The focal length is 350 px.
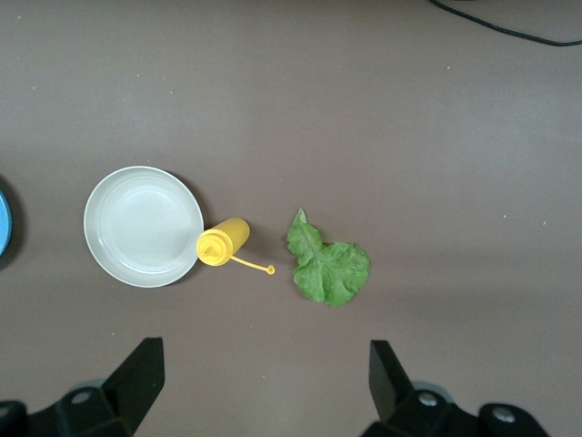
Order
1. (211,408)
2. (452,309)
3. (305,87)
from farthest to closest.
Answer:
1. (211,408)
2. (452,309)
3. (305,87)

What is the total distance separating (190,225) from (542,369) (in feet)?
2.113

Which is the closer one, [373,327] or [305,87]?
[305,87]

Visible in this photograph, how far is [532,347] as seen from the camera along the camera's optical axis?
0.591m

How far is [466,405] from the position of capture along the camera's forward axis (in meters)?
0.612

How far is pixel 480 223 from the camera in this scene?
565mm

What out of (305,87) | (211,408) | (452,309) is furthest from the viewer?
(211,408)

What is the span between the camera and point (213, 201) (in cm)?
57.9

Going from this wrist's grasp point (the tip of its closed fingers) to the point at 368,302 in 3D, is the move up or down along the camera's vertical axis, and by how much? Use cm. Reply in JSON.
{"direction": "down", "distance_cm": 8.0}

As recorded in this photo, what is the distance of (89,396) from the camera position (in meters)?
0.108

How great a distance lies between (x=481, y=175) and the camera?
0.554 metres

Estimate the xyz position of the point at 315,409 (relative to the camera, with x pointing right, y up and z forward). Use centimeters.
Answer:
(3.9, -33.8, 62.5)

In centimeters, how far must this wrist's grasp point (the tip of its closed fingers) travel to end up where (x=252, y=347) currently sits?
48.1

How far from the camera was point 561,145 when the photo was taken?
1.781 feet

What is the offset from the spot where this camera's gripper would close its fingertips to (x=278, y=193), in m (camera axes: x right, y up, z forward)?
(-0.013, 0.103, 0.409)

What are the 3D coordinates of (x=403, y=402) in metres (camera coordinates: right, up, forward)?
(0.033, -0.056, 0.106)

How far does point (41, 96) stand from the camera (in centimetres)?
56.6

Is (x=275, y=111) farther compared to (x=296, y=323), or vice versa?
(x=296, y=323)

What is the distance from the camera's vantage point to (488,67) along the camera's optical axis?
0.531 metres

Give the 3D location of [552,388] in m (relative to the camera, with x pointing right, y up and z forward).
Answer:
(0.446, -0.290, 0.600)

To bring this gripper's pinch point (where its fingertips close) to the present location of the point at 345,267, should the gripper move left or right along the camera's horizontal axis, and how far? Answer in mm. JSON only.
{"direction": "right", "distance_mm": 95}

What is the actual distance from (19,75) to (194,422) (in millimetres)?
662

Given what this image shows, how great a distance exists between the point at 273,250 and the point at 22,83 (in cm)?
48.9

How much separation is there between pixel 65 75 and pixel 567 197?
82.7 centimetres

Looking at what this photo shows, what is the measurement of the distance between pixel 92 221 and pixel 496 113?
665 mm

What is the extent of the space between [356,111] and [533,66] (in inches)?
10.80

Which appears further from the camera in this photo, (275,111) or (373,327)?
(373,327)
